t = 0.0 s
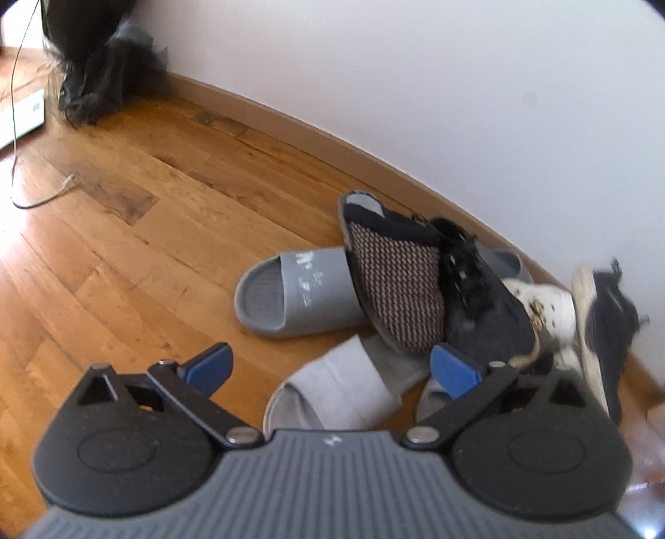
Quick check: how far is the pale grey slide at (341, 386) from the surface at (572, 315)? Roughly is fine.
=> around 0.36 m
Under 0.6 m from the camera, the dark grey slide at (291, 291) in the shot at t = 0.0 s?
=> yes
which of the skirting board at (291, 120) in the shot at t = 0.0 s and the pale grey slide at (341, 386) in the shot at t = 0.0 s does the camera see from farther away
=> the skirting board
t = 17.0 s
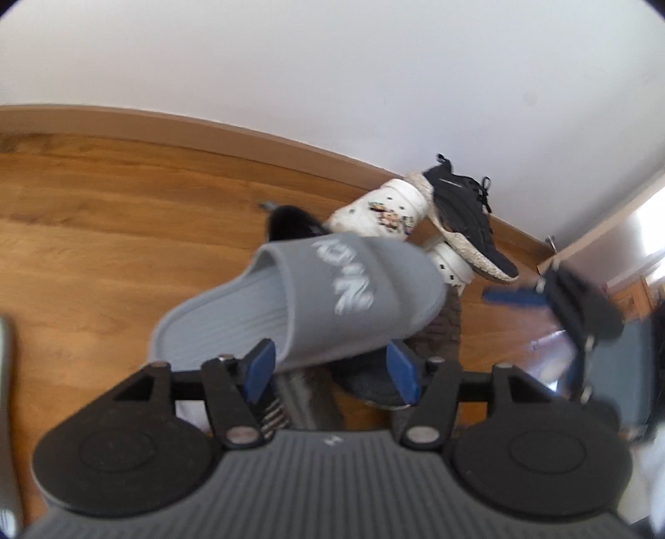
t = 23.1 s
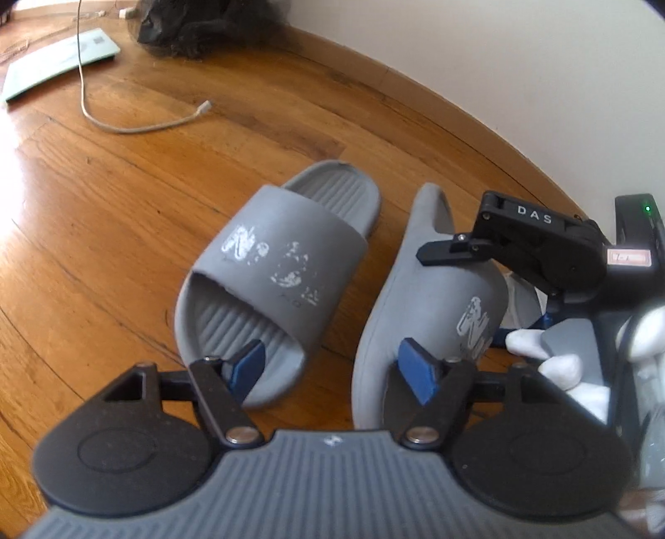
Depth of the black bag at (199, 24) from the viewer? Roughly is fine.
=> around 0.35 m
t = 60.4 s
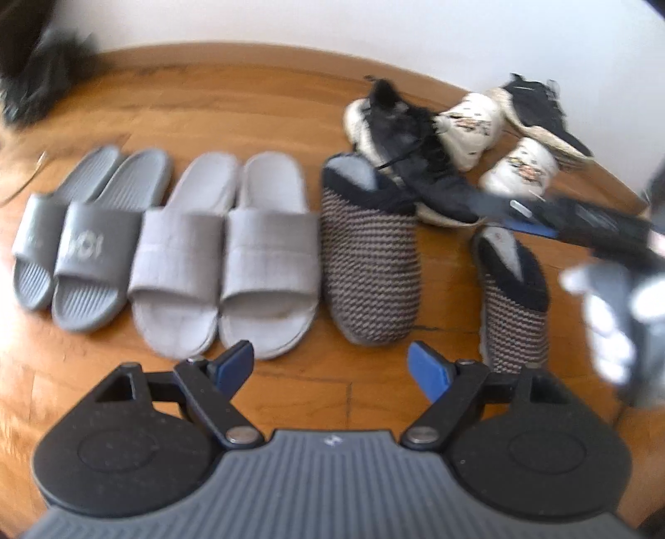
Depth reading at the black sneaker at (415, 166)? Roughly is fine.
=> around 0.33 m
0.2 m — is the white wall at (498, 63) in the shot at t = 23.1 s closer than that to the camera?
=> no
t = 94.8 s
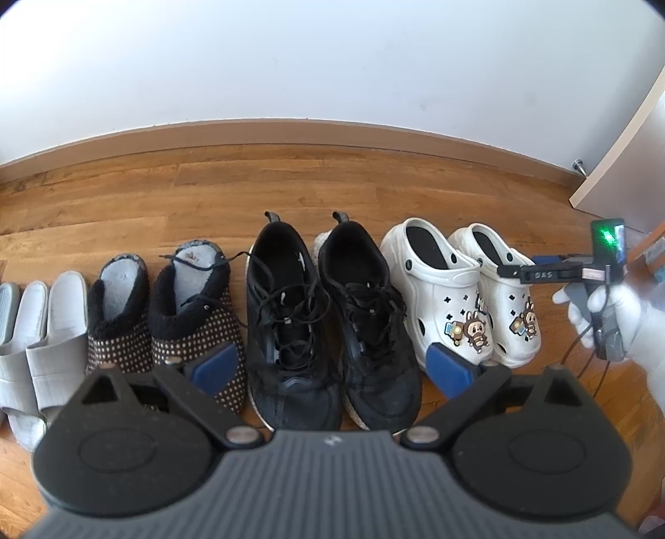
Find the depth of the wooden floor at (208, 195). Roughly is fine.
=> around 0.48 m
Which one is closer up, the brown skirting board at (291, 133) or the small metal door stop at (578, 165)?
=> the brown skirting board
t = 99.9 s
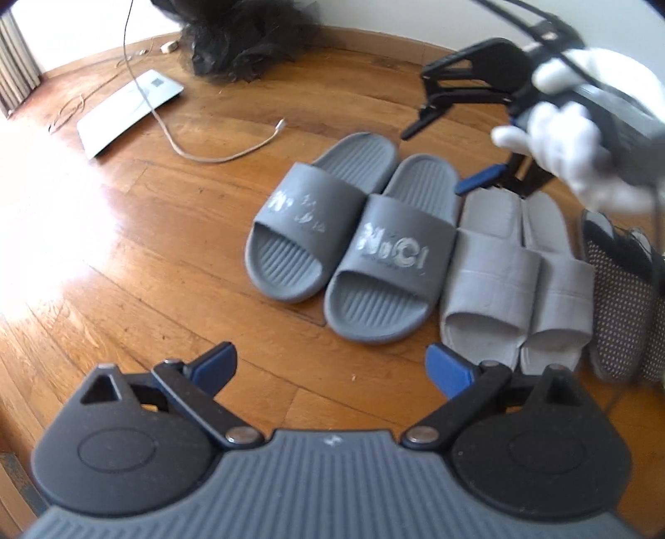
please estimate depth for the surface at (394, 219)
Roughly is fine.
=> around 0.29 m
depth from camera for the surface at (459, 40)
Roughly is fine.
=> around 0.39 m
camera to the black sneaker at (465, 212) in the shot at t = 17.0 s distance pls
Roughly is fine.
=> around 0.45 m
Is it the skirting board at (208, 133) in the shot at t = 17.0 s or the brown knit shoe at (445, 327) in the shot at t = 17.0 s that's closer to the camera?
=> the brown knit shoe
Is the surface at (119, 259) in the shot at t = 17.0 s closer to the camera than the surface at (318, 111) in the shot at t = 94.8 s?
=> yes
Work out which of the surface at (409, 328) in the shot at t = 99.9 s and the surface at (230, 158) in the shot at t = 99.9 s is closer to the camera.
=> the surface at (409, 328) in the shot at t = 99.9 s
